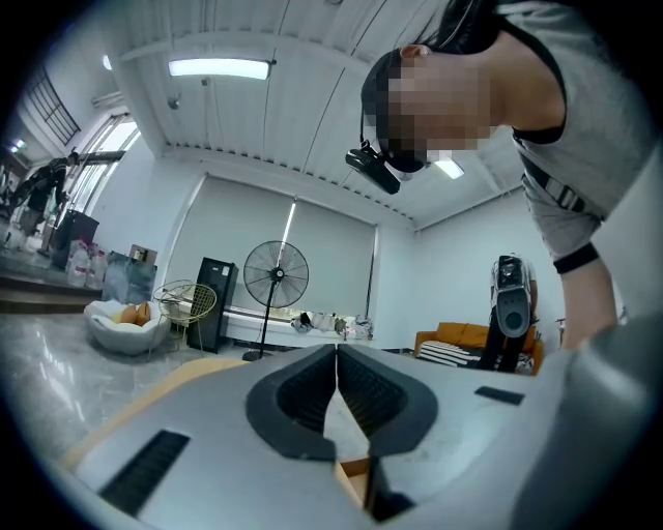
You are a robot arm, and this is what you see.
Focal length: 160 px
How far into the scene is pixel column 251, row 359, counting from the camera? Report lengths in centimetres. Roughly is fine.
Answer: About 147cm.
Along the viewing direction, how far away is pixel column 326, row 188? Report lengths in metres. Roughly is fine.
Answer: About 2.65m.
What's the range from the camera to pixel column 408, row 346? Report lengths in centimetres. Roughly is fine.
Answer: About 285cm.
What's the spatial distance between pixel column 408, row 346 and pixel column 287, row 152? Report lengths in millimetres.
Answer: About 4253mm.
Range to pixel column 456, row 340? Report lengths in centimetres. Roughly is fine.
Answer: About 180cm.
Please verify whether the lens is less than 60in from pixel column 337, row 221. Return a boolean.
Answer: False
